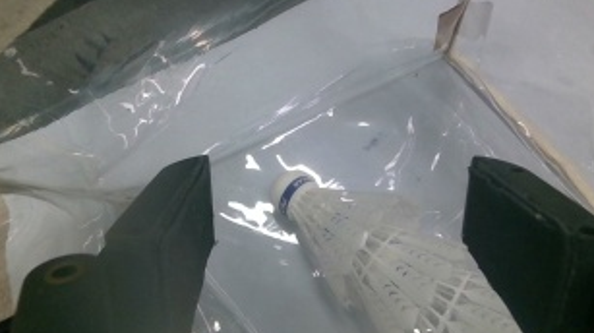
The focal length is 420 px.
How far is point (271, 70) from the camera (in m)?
0.305
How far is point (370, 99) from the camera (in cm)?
28.6
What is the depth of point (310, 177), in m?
0.261
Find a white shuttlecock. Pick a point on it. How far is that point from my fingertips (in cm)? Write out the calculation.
Where the fingertips would meet: at (334, 180), depth ≈ 11.2 cm
White shuttlecock: at (405, 277), depth ≈ 22.9 cm
Ahead = object depth - fingertip depth = 22.9 - 11.2 = 11.7 cm
Right of the fingertips ≈ 4.8 cm
Down from the fingertips ≈ 6.0 cm
Distance = √(ahead² + right² + down²) = √(11.7² + 4.8² + 6.0²) = 14.0 cm
